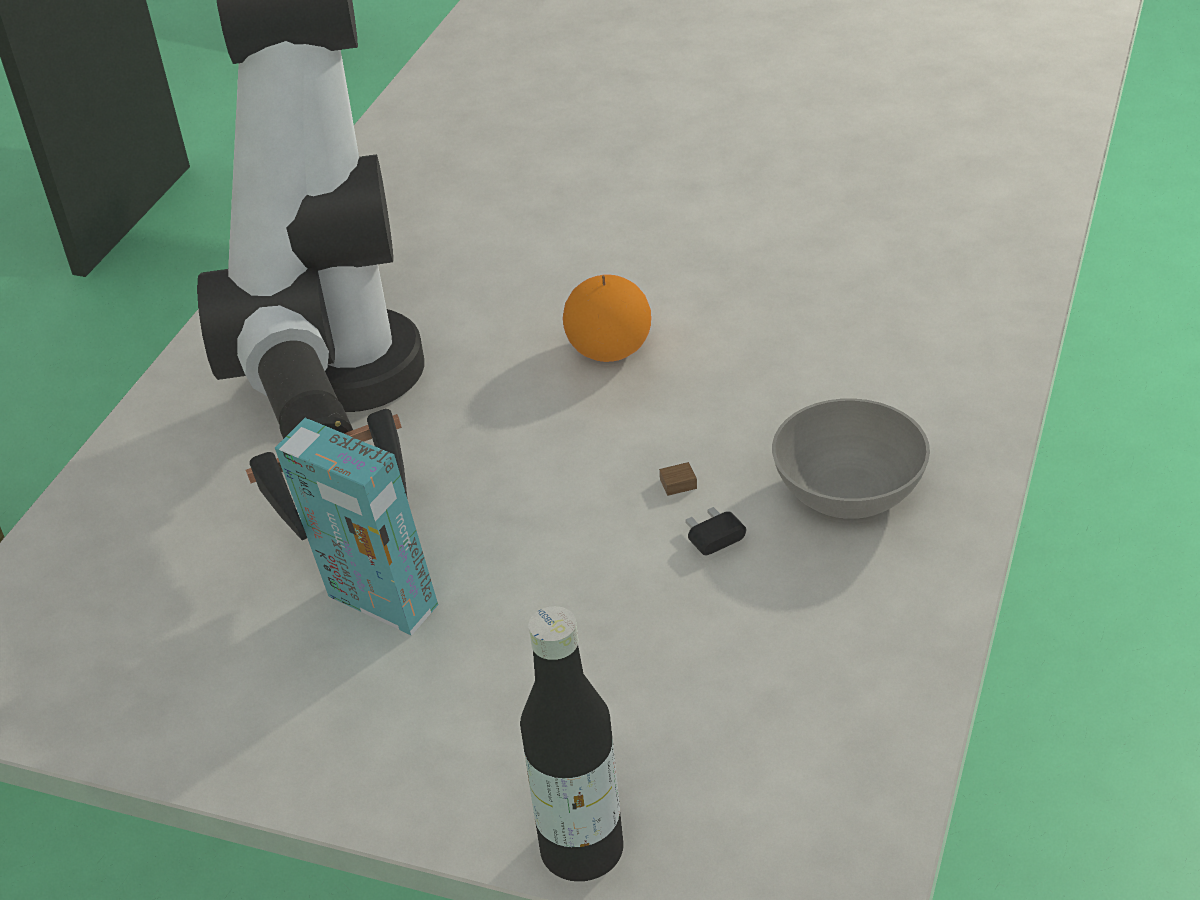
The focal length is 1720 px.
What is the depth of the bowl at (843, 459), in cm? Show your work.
True size ≈ 13.0 cm
Edge pixels: (774, 459), (928, 459)
Size in pixels = 928 - 774 = 154 px
Distance = focal length · true size / size in pixels = 1720 · 13.0 / 154 = 145.2 cm
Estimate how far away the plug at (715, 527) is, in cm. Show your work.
True size ≈ 4.4 cm
Edge pixels: (690, 540), (737, 518)
Size in pixels = √((737 - 690)² + (540 - 518)²) = 52 px
Distance = focal length · true size / size in pixels = 1720 · 4.4 / 52 = 145.5 cm
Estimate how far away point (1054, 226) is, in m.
1.769
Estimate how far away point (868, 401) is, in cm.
150.1
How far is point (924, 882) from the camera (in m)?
1.186
